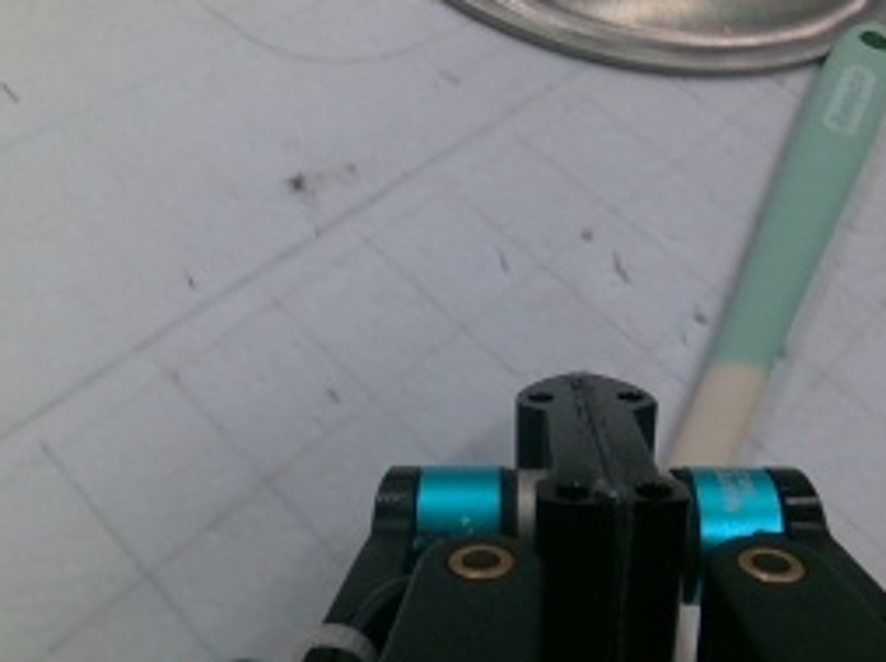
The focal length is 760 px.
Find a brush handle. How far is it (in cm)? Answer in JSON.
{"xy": [842, 113], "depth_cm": 16.1}
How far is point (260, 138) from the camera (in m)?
0.14
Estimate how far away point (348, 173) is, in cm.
14.0
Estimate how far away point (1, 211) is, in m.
0.13
